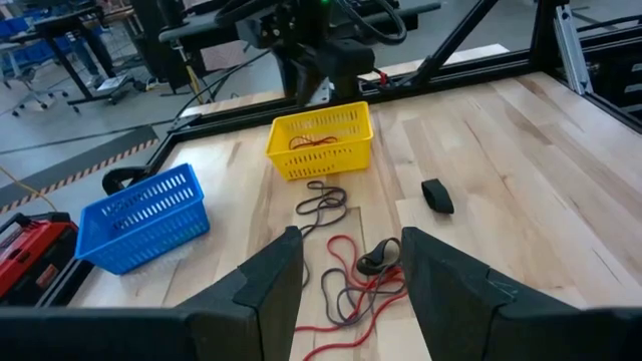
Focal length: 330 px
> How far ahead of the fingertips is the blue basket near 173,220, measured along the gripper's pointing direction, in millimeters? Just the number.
256
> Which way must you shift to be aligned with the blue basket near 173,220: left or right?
left
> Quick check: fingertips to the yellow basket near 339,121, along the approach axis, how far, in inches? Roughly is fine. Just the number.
17
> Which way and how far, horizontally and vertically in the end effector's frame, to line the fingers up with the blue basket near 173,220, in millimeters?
194 left, 120 down
